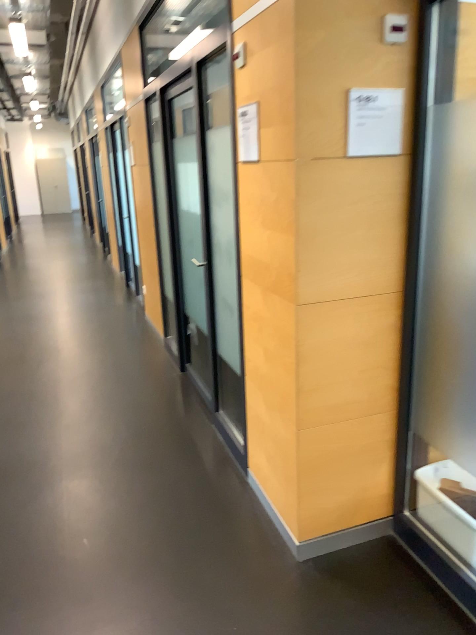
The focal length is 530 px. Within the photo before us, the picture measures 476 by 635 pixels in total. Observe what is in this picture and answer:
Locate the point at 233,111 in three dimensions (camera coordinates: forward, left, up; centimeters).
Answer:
(227, 2, 86)

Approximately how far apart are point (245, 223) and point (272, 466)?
109cm

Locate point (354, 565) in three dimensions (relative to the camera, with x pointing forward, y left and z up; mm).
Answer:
(2104, -470, -1018)

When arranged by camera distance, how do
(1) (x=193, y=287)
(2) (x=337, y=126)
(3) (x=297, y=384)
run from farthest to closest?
1. (1) (x=193, y=287)
2. (3) (x=297, y=384)
3. (2) (x=337, y=126)

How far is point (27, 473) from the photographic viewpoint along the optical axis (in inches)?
110

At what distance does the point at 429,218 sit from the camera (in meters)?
1.92

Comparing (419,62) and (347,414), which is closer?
(419,62)

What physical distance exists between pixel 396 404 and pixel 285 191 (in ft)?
3.16

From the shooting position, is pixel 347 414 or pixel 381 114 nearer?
pixel 381 114

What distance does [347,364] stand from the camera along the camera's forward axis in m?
1.99

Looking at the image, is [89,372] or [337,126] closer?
[337,126]

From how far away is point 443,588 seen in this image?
6.38ft

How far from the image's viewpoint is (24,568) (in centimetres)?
214

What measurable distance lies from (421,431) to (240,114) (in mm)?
1544

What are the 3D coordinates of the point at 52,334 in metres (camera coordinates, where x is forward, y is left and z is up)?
(4.94, 1.73, -0.23)

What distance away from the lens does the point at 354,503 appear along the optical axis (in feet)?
7.16

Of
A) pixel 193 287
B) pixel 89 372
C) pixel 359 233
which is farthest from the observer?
pixel 89 372

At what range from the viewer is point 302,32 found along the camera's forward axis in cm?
165

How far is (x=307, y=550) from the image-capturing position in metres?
2.17

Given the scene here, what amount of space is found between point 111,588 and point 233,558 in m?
0.49

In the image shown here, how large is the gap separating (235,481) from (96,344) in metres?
2.44

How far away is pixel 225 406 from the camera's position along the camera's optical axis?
3240 mm

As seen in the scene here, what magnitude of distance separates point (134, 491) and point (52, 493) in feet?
1.34
